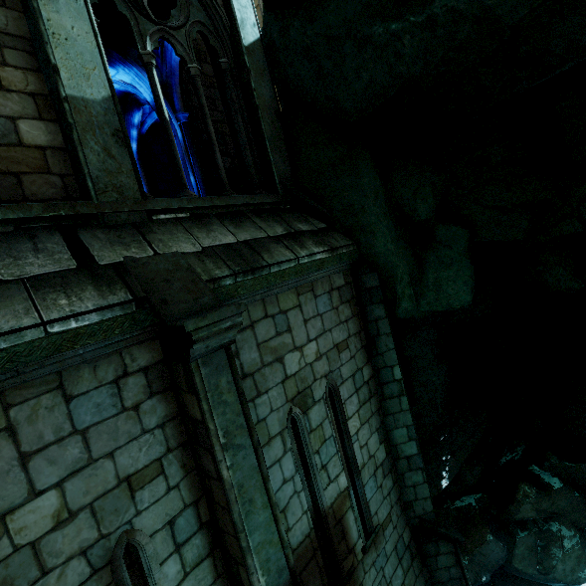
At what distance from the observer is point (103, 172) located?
394 cm

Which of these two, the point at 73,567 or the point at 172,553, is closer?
the point at 73,567

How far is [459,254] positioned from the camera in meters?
6.09

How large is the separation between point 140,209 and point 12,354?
226 centimetres

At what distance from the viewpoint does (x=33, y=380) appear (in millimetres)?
2833

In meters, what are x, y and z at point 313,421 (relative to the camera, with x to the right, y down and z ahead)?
(0.35, 2.09, 5.21)

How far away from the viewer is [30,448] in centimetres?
278

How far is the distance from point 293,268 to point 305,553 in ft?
14.0

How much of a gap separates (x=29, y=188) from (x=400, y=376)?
6.72 m

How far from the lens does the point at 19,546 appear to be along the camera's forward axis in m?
2.68

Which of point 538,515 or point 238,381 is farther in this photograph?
point 538,515

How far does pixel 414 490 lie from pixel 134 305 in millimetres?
6833

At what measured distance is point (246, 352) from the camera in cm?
443

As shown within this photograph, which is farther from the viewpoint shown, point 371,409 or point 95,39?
point 371,409

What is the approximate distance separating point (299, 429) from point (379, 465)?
2.46 m

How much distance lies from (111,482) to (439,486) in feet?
35.4

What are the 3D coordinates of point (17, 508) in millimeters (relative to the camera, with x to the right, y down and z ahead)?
(-2273, 1786, 2694)

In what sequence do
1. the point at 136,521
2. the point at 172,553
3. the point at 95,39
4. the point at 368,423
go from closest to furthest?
1. the point at 136,521
2. the point at 172,553
3. the point at 95,39
4. the point at 368,423

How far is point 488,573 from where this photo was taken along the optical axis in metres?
12.2

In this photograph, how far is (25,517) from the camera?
8.93 ft

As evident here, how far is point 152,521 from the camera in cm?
340

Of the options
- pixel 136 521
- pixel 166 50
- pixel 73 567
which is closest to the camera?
pixel 73 567

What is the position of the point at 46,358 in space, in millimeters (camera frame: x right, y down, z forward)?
(-2101, 563, 2754)
